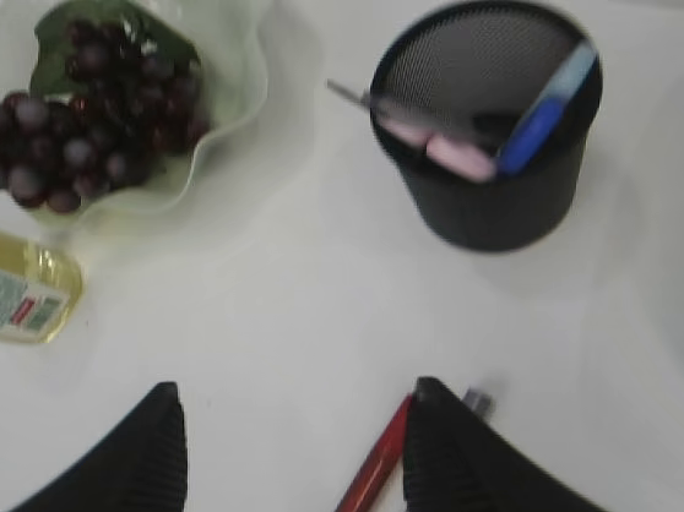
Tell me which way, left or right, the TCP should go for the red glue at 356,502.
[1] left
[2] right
[2]

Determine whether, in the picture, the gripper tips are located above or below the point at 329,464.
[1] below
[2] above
[2]

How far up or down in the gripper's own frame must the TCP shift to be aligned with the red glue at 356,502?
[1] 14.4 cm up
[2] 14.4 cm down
[2]

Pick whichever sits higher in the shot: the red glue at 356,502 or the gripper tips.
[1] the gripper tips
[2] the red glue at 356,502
[1]

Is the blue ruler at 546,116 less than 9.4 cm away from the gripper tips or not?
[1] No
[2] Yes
[1]

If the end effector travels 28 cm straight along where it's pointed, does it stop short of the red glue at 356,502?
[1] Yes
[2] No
[2]

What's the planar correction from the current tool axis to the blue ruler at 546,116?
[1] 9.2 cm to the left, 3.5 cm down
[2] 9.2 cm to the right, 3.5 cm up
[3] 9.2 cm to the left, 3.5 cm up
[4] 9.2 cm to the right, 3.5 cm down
[2]

